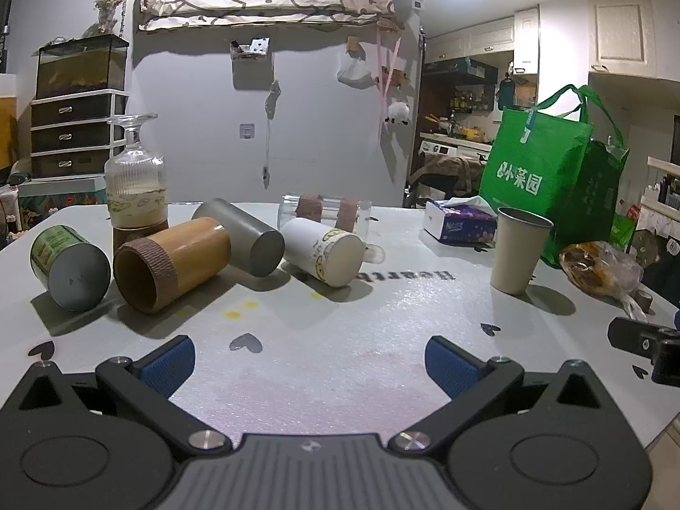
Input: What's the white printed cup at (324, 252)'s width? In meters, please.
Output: 0.058 m or so.
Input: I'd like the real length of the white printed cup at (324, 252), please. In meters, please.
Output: It's about 0.099 m long.
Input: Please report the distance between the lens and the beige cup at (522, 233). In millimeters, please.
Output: It's about 387 mm away.
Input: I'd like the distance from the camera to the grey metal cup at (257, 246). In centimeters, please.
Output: 39.6 cm, roughly.
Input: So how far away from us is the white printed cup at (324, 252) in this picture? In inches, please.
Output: It's 15.2 in away.
